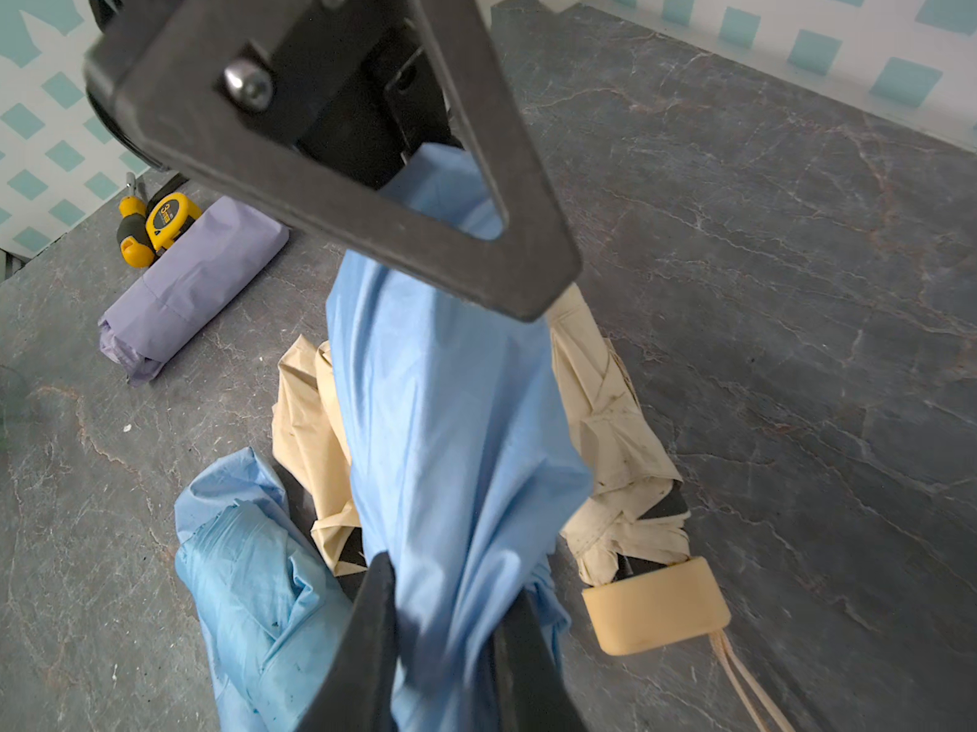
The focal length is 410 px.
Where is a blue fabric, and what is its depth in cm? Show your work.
Location: (274, 607)
Endpoints: (197, 609), (328, 572)
Size in the image = sqrt((328 - 197)**2 + (609 - 572)**2) = 136 px
Real size ~ 7.3 cm
Depth = focal length * real size / size in the image = 410 * 7.3 / 136 = 22.0 cm
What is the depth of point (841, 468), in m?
0.200
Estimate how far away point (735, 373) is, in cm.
23.1
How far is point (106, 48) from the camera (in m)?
0.063
